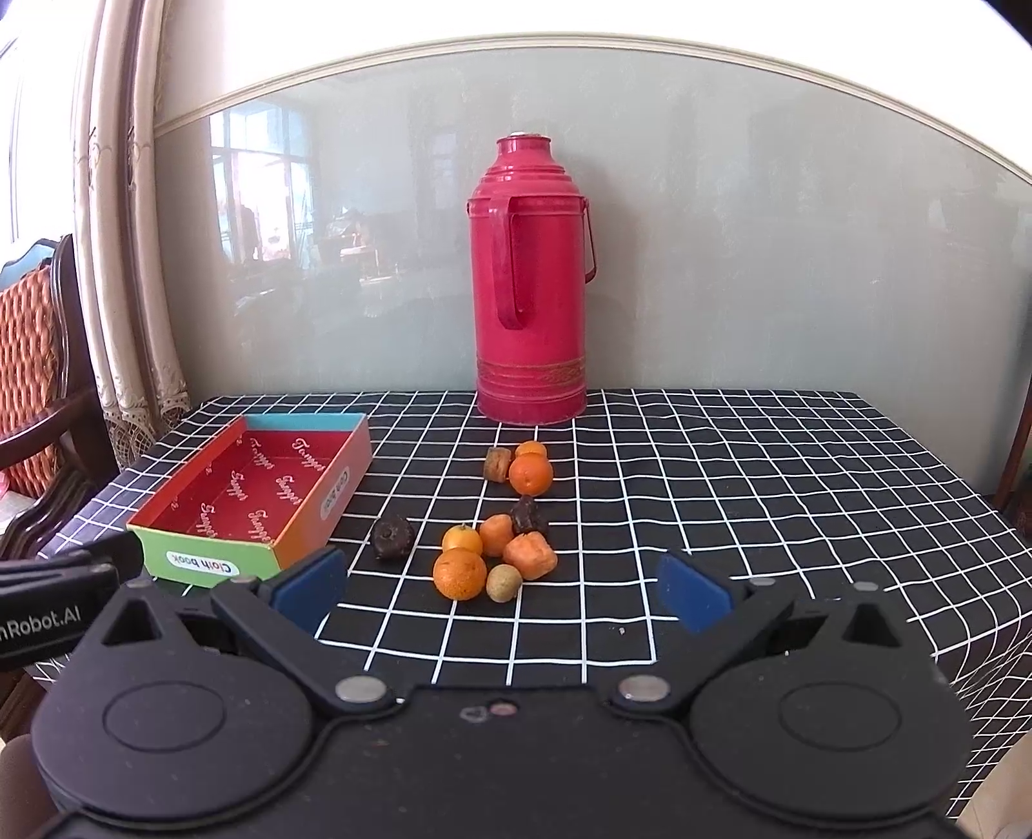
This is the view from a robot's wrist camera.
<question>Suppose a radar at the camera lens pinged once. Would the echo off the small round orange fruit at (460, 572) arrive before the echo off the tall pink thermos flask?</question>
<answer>yes</answer>
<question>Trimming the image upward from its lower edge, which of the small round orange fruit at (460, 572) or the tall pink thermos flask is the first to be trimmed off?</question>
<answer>the small round orange fruit</answer>
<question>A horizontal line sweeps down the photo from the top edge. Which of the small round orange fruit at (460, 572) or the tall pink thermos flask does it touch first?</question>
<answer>the tall pink thermos flask</answer>
